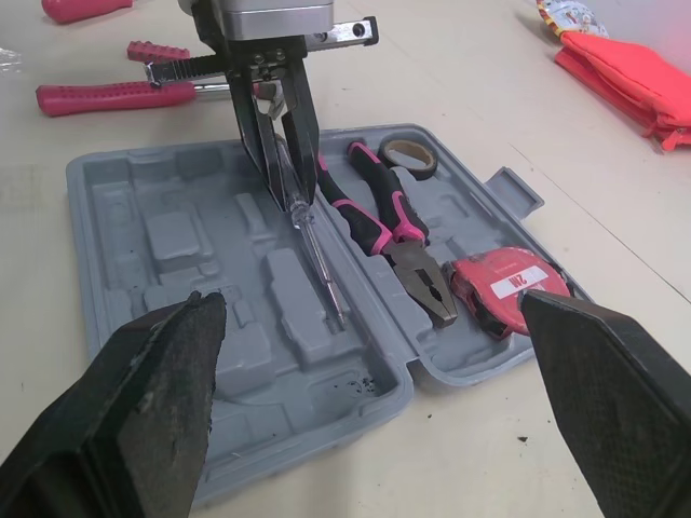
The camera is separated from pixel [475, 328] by 22.4 centimeters.
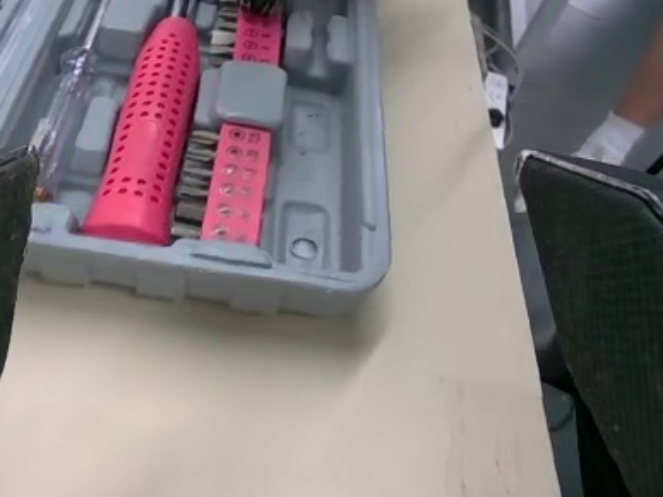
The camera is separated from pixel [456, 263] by 20.3 centimeters.
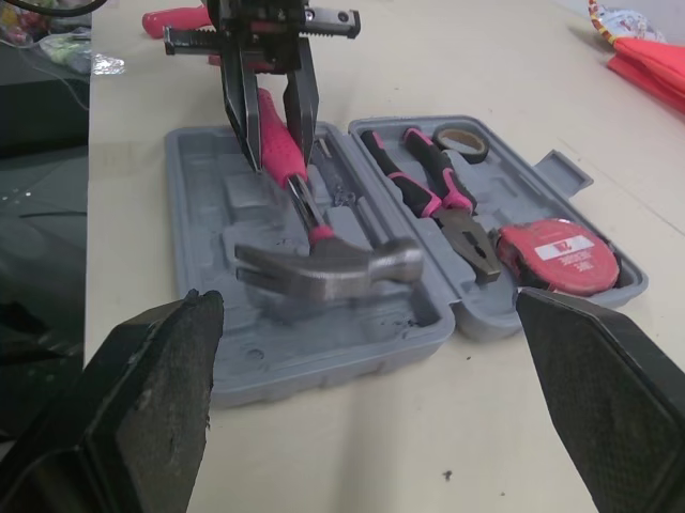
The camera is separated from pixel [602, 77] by 54.2 centimeters.
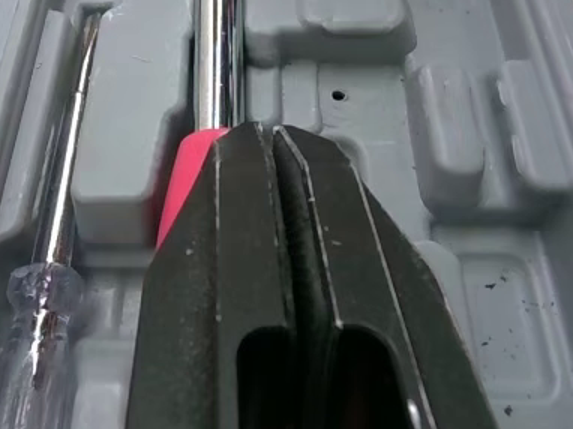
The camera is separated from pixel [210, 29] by 11.7 centimeters.
